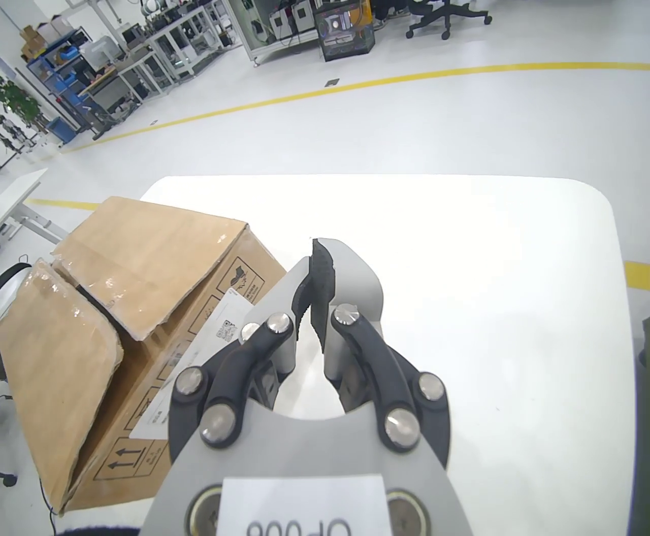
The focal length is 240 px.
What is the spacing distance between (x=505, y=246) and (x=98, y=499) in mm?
445

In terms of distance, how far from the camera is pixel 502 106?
125.2cm

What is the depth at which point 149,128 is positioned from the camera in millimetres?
3243

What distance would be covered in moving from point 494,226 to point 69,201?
4130mm

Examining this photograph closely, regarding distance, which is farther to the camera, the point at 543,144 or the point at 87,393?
the point at 543,144

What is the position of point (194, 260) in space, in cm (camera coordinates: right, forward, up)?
(-10.3, 20.8, 0.0)

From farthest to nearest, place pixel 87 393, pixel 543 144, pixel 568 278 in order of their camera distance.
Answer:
pixel 543 144, pixel 568 278, pixel 87 393

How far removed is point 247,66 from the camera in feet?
10.566

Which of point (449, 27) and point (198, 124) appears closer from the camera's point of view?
point (449, 27)

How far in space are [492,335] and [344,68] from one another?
265.3 centimetres

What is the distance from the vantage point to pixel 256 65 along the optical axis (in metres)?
3.076

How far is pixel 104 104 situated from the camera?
4.172 meters

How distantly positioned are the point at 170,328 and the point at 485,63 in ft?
7.522

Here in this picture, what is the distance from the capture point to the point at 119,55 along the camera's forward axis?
161.63 inches

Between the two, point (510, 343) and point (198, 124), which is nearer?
point (510, 343)

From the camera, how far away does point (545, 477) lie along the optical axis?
171 mm

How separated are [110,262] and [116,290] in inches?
2.05

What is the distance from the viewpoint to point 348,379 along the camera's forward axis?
0.290 feet

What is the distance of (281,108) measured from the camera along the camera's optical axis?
2.142 metres

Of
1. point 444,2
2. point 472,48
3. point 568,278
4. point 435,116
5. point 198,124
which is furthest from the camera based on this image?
point 198,124

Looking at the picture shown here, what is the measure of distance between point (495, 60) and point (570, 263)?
207.1cm

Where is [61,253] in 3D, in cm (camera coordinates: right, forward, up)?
(-33.7, 30.8, 1.0)

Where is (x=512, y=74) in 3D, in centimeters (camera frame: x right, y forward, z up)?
(123.2, 136.4, 115.5)
